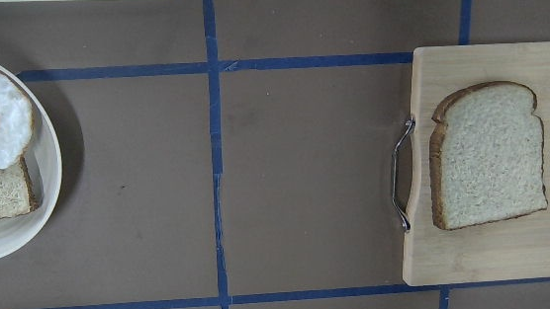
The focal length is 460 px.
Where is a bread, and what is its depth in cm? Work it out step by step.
Pixel: (487, 137)
Endpoints: (482, 83), (490, 221)
Apparent span = √((490 − 482)² + (221 − 83)²) = 138 px
True span ≈ 13.3 cm
Distance = focal length × true span ÷ apparent span = 460 × 13.3 ÷ 138 = 44.3 cm
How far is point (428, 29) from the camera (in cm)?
42.6
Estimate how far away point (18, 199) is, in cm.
42.3
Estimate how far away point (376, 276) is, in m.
0.483
